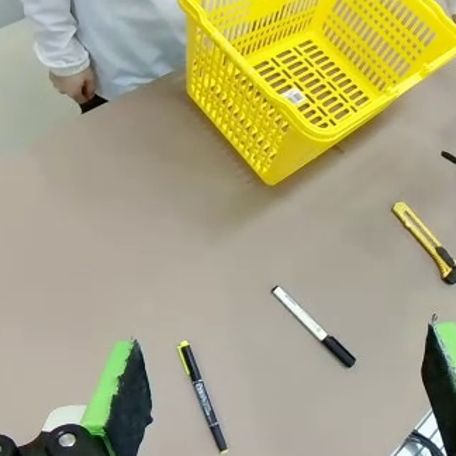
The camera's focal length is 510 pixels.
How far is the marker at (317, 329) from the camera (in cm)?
63.2
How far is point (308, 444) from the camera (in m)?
0.538
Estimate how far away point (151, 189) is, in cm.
63.8
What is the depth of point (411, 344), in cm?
63.3
